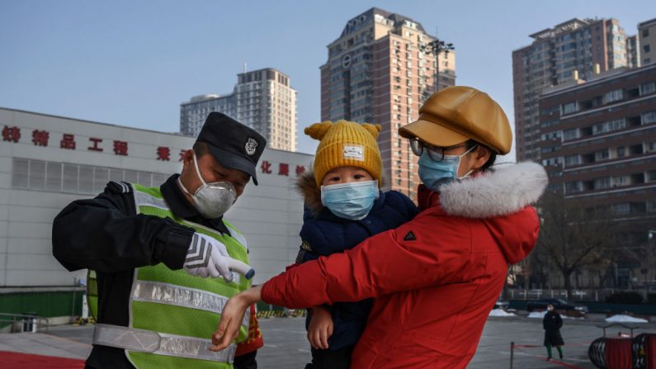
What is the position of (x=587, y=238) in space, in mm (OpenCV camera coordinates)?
(24056, 5040, 57000)

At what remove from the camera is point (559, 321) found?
21.2 m

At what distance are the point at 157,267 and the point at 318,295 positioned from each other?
2.98ft

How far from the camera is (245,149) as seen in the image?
3.01 metres

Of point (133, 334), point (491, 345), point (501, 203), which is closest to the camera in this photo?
point (501, 203)

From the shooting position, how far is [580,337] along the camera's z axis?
94.4 ft

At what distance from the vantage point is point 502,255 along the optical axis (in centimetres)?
225

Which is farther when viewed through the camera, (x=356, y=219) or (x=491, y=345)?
(x=491, y=345)

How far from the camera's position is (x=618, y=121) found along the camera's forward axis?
79.8 metres

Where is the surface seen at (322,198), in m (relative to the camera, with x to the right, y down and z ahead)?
(-0.03, 0.06, 2.69)

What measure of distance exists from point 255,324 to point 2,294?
104 feet

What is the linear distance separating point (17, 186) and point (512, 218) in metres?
36.1

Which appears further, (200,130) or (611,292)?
(611,292)

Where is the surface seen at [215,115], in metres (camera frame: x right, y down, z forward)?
(-0.56, -0.34, 3.07)

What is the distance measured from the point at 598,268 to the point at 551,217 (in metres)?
8.76

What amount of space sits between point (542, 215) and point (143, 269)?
61.9 metres

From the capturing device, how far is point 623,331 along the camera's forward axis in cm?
3148

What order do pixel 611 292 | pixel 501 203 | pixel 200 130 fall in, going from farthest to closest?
pixel 611 292 > pixel 200 130 > pixel 501 203

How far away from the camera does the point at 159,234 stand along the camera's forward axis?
2.11 meters

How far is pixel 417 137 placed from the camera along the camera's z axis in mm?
2432

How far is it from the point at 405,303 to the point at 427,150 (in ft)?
2.07

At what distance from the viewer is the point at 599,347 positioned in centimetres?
1544
